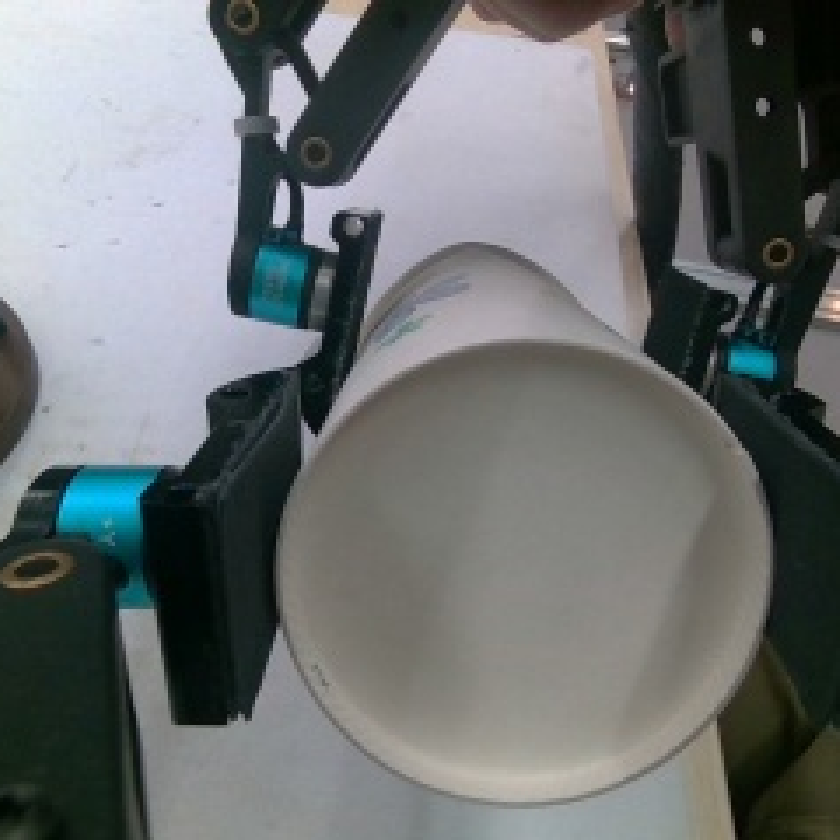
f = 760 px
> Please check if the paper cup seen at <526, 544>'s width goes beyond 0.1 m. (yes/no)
No.
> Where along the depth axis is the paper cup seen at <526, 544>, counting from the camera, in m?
0.081 m.
